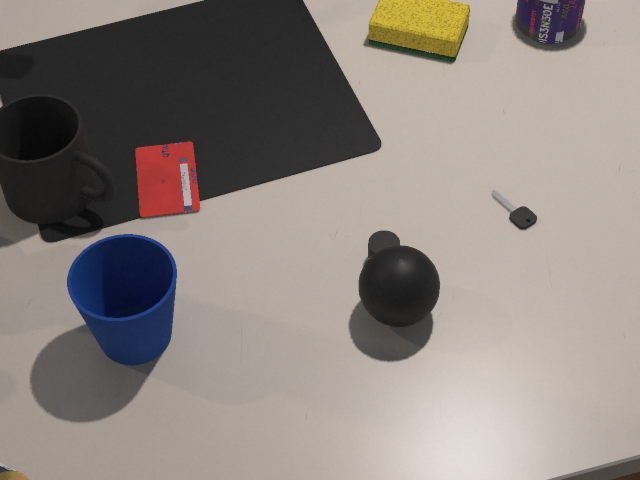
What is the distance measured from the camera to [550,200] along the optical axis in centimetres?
109.3

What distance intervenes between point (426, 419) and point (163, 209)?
0.311 m

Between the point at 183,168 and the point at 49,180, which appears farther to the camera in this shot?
the point at 183,168

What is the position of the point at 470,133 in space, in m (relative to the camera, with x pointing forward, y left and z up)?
(1.147, -0.142, 0.100)

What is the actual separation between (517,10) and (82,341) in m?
0.550

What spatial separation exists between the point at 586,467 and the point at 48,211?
0.504 m

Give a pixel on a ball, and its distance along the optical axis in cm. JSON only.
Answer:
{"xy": [399, 286], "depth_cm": 96.0}

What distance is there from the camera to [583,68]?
1201 millimetres

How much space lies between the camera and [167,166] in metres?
1.122

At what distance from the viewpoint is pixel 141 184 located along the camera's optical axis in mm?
1108

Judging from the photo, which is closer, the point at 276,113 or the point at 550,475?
the point at 550,475

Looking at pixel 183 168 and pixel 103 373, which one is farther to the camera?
pixel 183 168

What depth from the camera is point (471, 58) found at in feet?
3.978

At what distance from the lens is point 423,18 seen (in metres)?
1.207

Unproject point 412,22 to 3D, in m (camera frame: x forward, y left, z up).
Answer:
(1.204, -0.091, 0.215)

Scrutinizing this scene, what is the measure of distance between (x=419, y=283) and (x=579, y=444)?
0.174 meters

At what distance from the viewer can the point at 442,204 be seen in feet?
3.582

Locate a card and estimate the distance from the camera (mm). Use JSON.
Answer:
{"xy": [167, 179], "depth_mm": 1112}

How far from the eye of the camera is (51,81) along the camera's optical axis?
1.197 meters
